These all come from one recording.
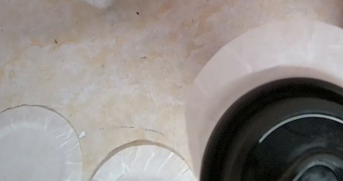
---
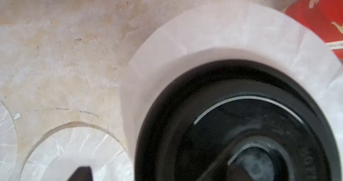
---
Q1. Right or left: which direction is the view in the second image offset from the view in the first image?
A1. right

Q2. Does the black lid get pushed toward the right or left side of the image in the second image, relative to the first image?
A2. left

